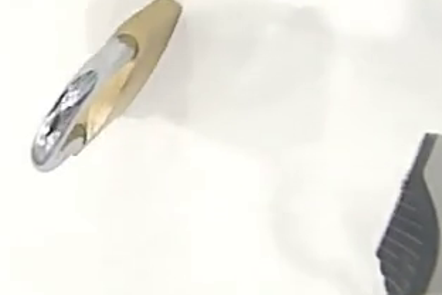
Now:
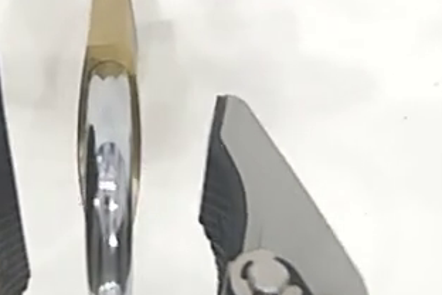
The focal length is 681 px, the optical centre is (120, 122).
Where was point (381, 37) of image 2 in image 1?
out of view
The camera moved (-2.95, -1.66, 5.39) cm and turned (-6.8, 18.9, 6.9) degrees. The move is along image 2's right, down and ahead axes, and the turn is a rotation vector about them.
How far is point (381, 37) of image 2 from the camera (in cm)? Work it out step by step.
In image 1: out of view, so can't triangulate
Depth by eye ≈ 14.8 cm
